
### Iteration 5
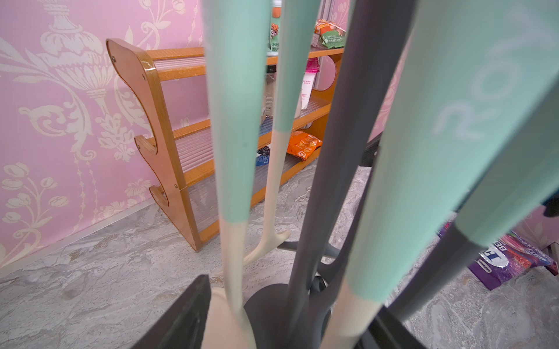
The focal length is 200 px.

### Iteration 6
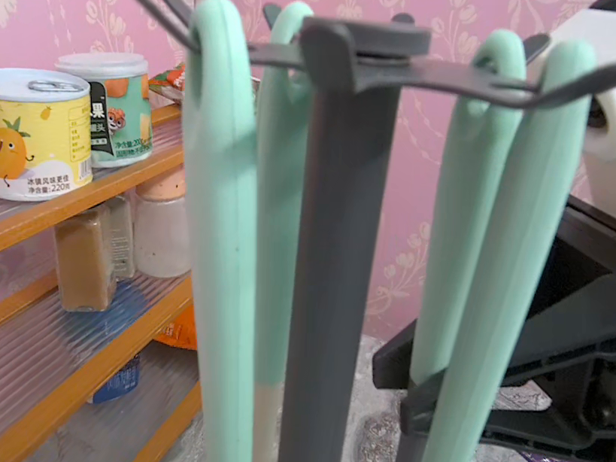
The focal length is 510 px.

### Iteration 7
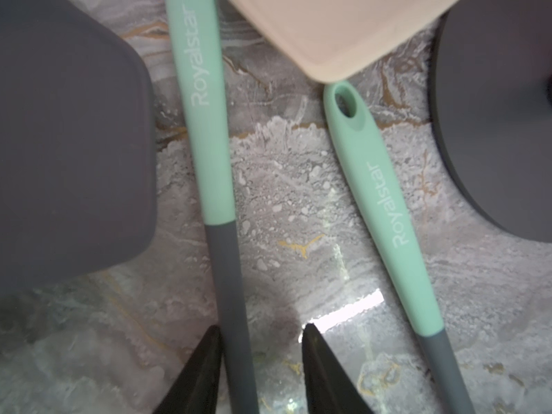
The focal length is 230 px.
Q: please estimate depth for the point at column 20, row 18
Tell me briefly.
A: It's about 3.0 inches away.
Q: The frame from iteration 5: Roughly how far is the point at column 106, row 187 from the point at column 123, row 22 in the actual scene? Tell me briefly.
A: Best guess: 11.2 inches.
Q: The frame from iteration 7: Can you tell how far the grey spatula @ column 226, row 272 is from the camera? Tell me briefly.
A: 3.4 inches.
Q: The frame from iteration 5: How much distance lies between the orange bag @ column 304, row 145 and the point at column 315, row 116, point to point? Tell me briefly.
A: Just about 4.8 inches.
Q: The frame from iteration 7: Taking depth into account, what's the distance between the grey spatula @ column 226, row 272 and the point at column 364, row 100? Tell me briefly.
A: Just about 3.7 inches.
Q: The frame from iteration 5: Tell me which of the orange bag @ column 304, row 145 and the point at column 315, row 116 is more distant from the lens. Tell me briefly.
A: The orange bag @ column 304, row 145 is further away.
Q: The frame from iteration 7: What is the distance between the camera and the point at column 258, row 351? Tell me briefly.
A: The camera is 4.0 inches from the point at column 258, row 351.
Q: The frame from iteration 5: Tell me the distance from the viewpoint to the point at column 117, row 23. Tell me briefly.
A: 11.9 inches from the camera.
